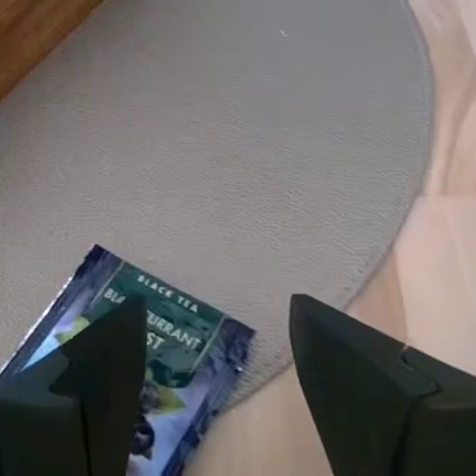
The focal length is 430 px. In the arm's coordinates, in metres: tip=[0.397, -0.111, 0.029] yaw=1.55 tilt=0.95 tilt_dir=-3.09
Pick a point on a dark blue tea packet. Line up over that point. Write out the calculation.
Dark blue tea packet: pixel (197, 339)
Spot straight below the gripper: (224, 350)
Offset right in the picture ≈ -0.008 m
Offset up in the picture ≈ 0.004 m
Picture right, in the arm's axes = (cos(yaw), sin(yaw)) = (cos(1.55), sin(1.55)) = (0.021, 1.000)
Picture up, in the arm's axes = (-sin(yaw), cos(yaw)) = (-1.000, 0.021)
Move = offset right * picture right + offset up * picture up = -0.008 * (0.021, 1.000) + 0.004 * (-1.000, 0.021) = (-0.004, -0.008) m
Target = tip + move = (0.397, -0.111) + (-0.004, -0.008) = (0.393, -0.119) m
Distance to move = sqrt((-0.004)^2 + (-0.008)^2) = 0.009 m
Lined up already (within 0.02 m)? 0.009 < 0.02, so yes
